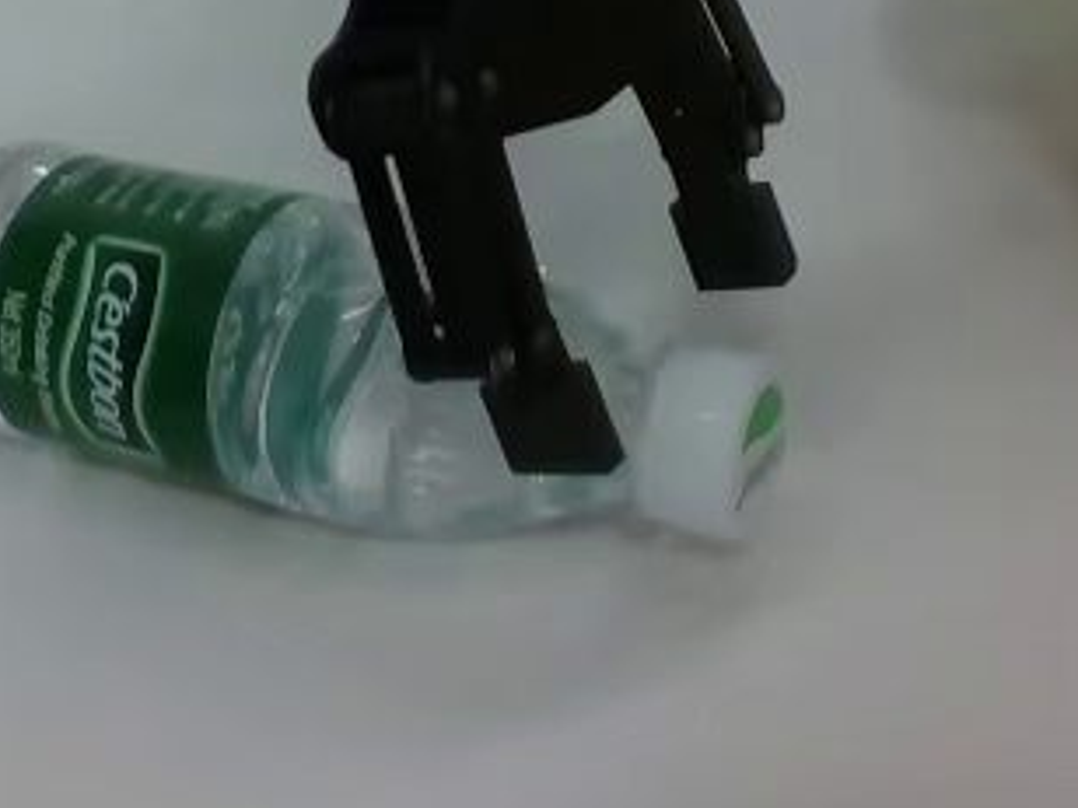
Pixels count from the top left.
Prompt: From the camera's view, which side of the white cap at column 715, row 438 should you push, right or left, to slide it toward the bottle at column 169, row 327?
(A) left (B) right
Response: (B)

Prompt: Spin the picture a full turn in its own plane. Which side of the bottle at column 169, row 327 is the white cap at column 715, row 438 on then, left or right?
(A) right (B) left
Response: (A)

